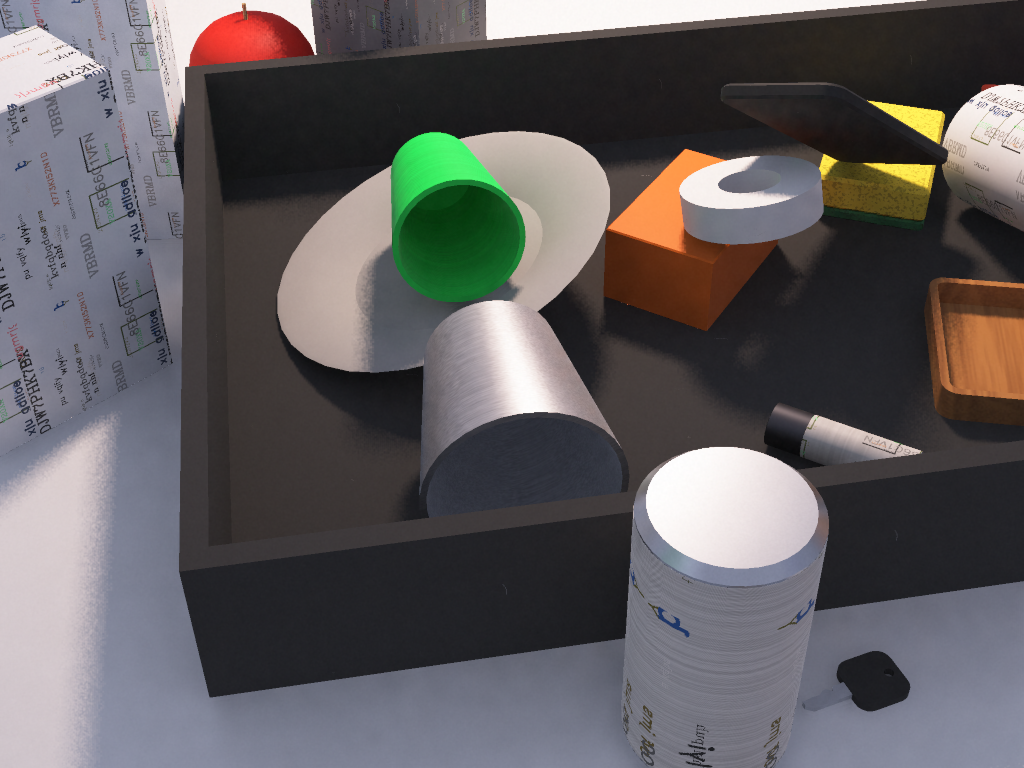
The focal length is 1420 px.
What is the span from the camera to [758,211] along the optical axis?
69.2 centimetres

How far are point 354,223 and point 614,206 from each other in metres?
0.154

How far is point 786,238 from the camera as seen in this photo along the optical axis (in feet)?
2.655

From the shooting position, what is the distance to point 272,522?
0.642 m

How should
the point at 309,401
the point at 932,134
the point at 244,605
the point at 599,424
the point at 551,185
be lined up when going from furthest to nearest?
the point at 932,134, the point at 551,185, the point at 309,401, the point at 599,424, the point at 244,605

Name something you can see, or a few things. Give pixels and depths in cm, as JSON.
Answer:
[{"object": "box", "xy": [674, 257], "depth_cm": 72.7}, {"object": "phone", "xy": [834, 122], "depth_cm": 72.5}]

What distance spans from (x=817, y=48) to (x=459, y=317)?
366mm

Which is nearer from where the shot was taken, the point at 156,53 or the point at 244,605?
the point at 244,605

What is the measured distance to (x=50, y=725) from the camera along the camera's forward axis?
0.562 metres

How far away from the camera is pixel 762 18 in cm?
86.3

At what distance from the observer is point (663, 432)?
0.685 m

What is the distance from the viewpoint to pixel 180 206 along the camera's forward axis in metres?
0.807

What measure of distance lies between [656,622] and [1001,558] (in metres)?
0.195

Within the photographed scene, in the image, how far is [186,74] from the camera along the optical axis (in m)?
0.817

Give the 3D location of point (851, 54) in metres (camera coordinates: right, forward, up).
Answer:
(0.212, 0.882, 0.205)

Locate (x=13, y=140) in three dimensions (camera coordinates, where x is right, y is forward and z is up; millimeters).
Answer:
(-214, 607, 104)

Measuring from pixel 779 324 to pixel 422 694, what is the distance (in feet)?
0.970

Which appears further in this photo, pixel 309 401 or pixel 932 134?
pixel 932 134
